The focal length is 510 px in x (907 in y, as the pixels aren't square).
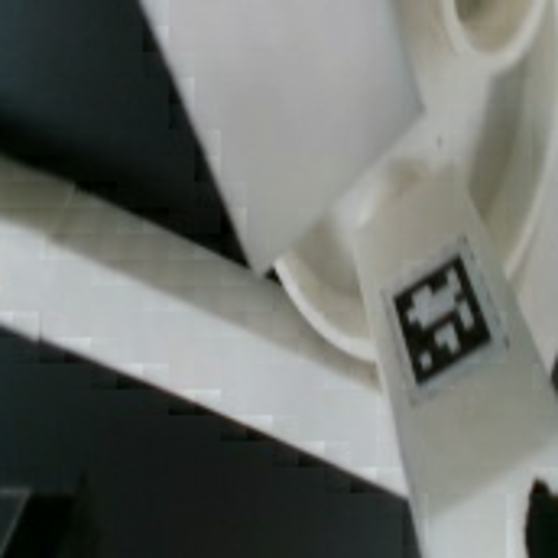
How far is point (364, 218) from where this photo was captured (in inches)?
7.29

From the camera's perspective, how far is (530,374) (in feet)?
0.407

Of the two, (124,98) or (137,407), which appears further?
(137,407)

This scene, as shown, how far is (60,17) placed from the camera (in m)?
0.175

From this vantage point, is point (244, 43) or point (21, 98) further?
point (21, 98)

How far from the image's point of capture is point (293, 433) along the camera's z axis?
18.4cm

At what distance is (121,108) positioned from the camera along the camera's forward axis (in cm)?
18.3

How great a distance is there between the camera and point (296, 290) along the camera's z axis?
0.171m

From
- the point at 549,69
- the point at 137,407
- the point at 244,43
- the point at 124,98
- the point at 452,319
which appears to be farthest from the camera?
the point at 137,407

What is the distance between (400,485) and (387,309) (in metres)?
0.059

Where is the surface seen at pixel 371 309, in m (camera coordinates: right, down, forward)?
(0.027, 0.005, 0.150)

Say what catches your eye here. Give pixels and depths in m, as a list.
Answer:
- round seat (510, 124): 0.182 m
- tagged leg (449, 326): 0.139 m

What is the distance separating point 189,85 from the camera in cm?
8.7

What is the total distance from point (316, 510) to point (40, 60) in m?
0.150

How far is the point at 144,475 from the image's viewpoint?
219 millimetres

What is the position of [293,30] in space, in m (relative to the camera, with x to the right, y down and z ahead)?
(0.002, -0.024, 0.086)

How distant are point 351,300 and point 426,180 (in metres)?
0.039

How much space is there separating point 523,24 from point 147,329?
13.0 cm
